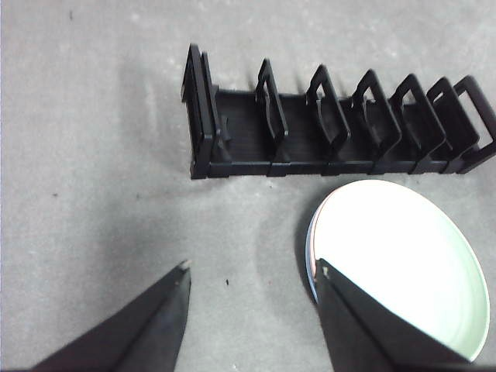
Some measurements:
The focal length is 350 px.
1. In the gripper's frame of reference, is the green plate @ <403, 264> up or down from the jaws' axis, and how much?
15 centimeters down
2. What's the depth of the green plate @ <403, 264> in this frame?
about 40 centimeters
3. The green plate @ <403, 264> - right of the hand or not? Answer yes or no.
yes
